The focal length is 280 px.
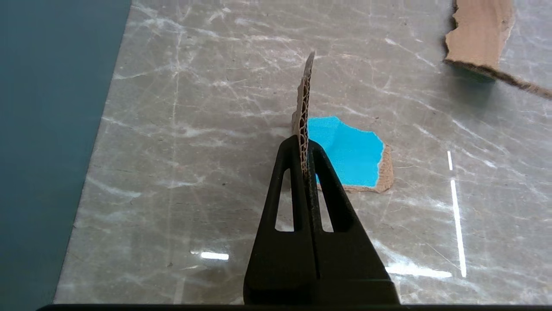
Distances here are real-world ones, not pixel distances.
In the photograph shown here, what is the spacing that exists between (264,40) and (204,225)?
0.136 m

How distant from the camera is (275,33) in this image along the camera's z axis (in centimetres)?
20.9

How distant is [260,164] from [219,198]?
0.032 m

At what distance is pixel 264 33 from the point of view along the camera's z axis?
20.8 cm

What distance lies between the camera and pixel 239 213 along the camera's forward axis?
0.530ft

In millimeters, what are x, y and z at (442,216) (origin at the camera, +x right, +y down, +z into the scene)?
(102, 36, 172)

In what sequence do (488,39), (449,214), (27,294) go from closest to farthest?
(27,294), (449,214), (488,39)

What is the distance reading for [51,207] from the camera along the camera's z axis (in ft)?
0.502

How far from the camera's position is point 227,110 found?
0.183 m

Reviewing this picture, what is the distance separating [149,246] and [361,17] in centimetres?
22.1

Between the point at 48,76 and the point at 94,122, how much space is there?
0.106 feet

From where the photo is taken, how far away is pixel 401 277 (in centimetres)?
15.7

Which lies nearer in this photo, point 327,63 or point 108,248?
point 108,248

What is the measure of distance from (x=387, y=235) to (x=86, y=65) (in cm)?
21.9

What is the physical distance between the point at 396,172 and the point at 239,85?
11.6 centimetres

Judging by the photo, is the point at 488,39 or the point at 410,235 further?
the point at 488,39

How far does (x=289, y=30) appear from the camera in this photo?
211 millimetres

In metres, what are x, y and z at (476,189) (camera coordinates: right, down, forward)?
(0.129, 0.020, 0.181)

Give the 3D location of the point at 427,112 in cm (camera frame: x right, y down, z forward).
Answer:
(10.6, -3.2, 19.8)

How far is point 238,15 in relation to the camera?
0.695 feet

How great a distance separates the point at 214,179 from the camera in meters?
0.167

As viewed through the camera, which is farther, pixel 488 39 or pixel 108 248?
pixel 488 39

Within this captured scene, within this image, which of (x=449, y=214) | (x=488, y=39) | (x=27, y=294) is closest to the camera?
(x=27, y=294)
